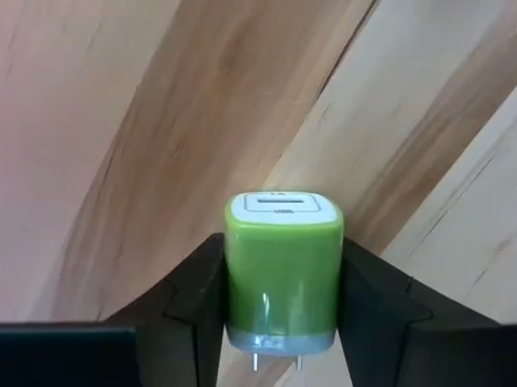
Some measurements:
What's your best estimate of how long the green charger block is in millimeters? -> 41 mm
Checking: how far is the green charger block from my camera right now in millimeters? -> 82 mm
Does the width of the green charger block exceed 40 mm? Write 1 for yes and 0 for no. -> 0
